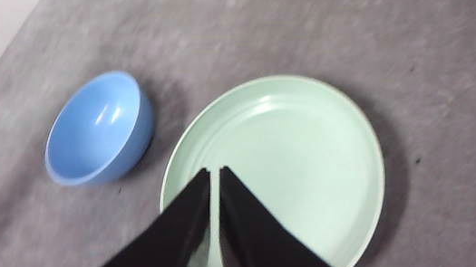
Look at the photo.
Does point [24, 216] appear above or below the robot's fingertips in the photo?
below
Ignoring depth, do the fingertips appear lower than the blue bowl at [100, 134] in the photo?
yes
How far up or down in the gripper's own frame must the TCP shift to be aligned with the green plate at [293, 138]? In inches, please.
down by 4.3 inches
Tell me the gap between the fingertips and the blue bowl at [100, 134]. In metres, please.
0.412 metres
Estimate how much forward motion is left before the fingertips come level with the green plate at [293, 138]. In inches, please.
8.8 inches
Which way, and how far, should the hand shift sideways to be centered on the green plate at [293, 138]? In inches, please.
right by 2.8 inches
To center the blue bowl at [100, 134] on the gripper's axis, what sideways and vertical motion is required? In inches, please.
left by 5.5 inches, down by 6.8 inches
